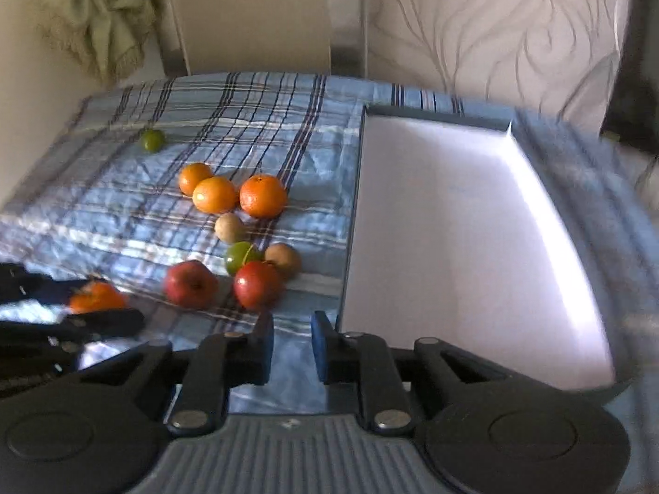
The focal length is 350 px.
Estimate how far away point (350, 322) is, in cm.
20.5
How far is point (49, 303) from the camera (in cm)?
18.3
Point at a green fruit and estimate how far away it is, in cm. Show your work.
Pixel: (241, 252)
Edges: (225, 264), (256, 247)
Apparent size = √((256 − 225)² + (264 − 247)²) = 35 px
Actual size ≈ 2.4 cm
Distance = focal length × actual size / apparent size = 350 × 2.4 / 35 = 24.0 cm
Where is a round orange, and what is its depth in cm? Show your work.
Pixel: (262, 193)
Edges: (239, 196), (286, 196)
Apparent size = 286 − 239 = 47 px
Actual size ≈ 3.8 cm
Distance = focal length × actual size / apparent size = 350 × 3.8 / 47 = 28.3 cm
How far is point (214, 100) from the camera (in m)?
0.453
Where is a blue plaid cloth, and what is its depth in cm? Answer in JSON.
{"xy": [104, 208], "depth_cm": 31.7}
